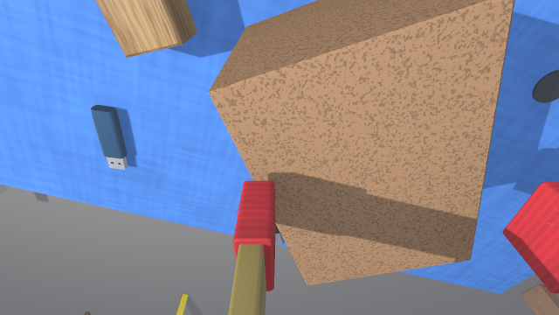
If you measured from the camera, how much farther would pixel 122,207 be than the USB stick at 110,136?
0.055 meters
What's the z-distance of the coin at 547,87 from the camera?
0.165 meters
How far apart, point to point, are the box at 369,127 and the cube at 148,24?
0.110 meters
Depth to the cube at 148,24, please.
0.120 meters
Range to pixel 45,256?
1.756 meters
Based on this photo, what's the distance between the coin at 547,87 and the USB stick at 110,136?
0.287 meters
Tell me the distance from the camera to the box at 369,127.
0.077 meters
